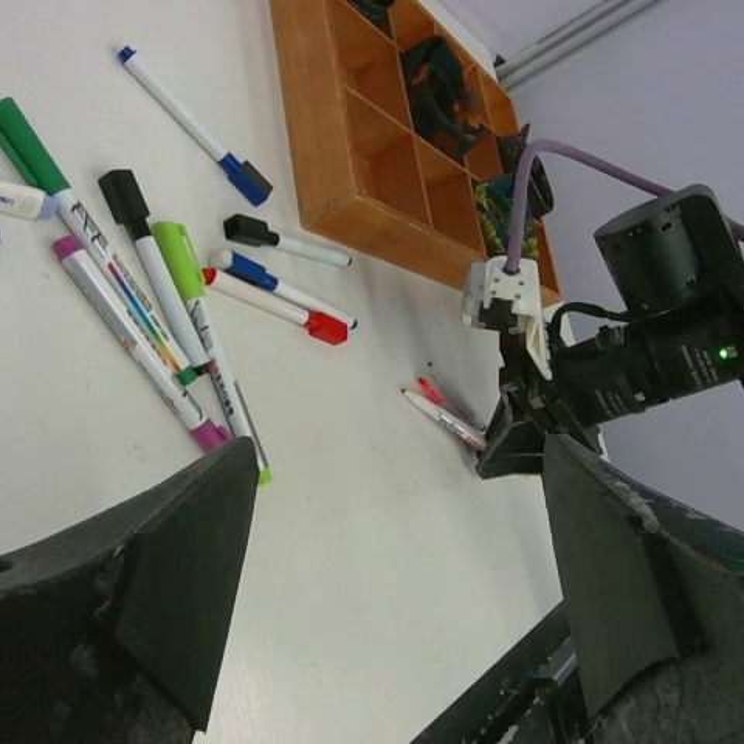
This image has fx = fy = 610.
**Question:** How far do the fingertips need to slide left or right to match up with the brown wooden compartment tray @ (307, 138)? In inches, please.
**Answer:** 2.4 in to the left

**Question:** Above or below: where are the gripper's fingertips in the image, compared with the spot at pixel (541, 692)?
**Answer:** above

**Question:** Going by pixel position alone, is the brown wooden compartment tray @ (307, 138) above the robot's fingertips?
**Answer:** yes

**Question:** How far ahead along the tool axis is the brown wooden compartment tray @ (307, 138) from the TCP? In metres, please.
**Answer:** 0.296 m

